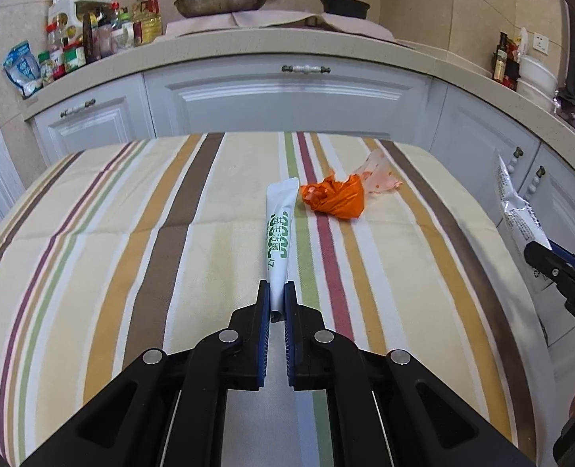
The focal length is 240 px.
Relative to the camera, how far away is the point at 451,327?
0.149 m

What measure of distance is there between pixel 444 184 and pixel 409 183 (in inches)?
2.63

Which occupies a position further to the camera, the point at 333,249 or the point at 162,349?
the point at 333,249

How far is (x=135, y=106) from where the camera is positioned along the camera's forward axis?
45.0 cm

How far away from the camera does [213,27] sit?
45.3cm

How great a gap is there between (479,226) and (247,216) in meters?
0.272

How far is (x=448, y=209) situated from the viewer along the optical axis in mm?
251

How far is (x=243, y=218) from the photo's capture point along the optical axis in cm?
22.4

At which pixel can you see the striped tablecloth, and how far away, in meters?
(118, 250), 0.188 meters

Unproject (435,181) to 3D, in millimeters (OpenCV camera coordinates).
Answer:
(210, -72, 294)

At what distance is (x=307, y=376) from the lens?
0.063 meters

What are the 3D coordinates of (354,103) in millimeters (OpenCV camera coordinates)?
(185, -350, 579)

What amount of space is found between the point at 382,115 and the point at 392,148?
350 millimetres

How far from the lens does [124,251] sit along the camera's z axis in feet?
0.619

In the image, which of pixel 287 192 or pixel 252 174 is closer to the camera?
pixel 287 192

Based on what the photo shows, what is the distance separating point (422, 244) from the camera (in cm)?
20.9

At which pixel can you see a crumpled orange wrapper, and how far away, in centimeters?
[337,201], 21.4 centimeters

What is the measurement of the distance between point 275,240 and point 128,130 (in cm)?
58.8

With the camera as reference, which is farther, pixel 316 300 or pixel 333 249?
pixel 333 249

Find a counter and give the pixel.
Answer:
(277,48)

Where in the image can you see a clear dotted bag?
[378, 173]
